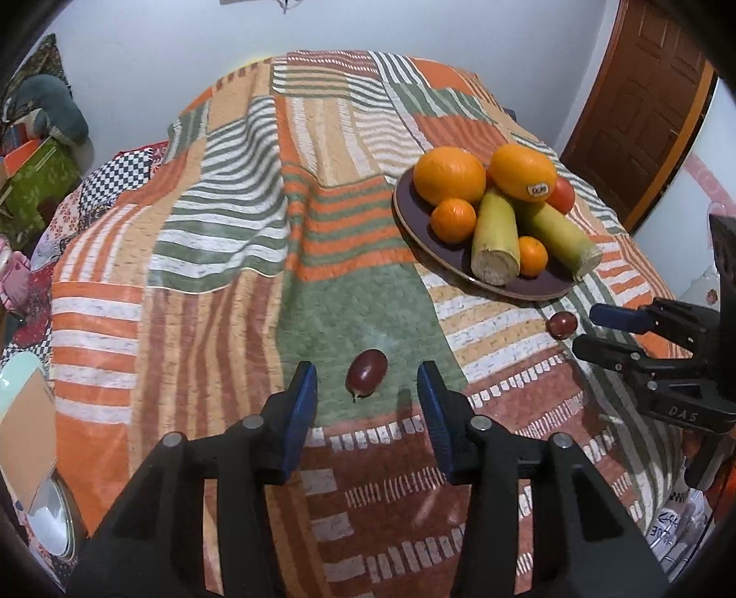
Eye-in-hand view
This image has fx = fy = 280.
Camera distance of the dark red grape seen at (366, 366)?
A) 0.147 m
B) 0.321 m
A)

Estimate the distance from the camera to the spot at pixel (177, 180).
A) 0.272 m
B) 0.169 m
A)

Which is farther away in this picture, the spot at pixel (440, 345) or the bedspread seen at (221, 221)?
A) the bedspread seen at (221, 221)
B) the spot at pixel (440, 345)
A)

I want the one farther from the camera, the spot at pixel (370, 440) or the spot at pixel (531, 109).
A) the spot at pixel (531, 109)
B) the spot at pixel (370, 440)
A)

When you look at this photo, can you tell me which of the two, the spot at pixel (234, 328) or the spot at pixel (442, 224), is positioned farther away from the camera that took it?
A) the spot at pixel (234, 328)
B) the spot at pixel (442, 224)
B)

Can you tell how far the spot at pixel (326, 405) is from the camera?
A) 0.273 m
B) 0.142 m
B)

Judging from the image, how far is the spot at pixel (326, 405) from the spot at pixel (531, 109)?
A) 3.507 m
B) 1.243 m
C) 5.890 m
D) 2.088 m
D)

